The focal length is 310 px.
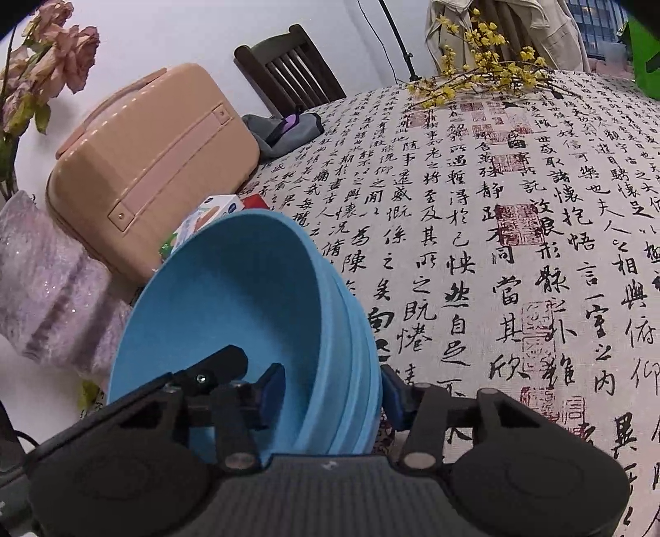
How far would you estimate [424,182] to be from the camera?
11.52 inches

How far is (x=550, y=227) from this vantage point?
0.196 metres

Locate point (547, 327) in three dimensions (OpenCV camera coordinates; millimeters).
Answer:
(137, 19, 159)

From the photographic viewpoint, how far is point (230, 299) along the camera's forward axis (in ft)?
0.577

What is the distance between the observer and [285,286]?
0.158m

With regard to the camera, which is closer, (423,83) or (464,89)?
(464,89)

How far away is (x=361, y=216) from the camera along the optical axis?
301 millimetres

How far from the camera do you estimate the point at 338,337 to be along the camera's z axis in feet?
0.313

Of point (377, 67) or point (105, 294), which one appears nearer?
point (105, 294)

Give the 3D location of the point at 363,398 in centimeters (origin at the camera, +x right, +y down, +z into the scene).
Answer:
(1.1, 3.4, 9.9)

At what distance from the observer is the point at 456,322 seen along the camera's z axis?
0.192m

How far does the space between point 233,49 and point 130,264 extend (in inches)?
27.58

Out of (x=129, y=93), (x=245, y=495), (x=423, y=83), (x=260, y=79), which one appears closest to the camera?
(x=245, y=495)

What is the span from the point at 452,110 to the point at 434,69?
1344 mm

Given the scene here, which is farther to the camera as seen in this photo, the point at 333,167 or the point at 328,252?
the point at 333,167

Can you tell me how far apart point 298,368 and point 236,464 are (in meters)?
0.108

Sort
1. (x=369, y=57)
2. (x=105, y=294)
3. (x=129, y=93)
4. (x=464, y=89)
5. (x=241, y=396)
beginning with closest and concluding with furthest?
(x=241, y=396) < (x=105, y=294) < (x=129, y=93) < (x=464, y=89) < (x=369, y=57)

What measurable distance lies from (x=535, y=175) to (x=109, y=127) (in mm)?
483

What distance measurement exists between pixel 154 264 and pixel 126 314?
0.086m

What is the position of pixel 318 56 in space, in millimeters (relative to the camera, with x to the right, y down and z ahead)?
(-46, -878, 862)

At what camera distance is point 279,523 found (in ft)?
0.134

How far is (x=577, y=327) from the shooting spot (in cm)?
14.8

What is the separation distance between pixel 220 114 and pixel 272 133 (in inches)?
4.93
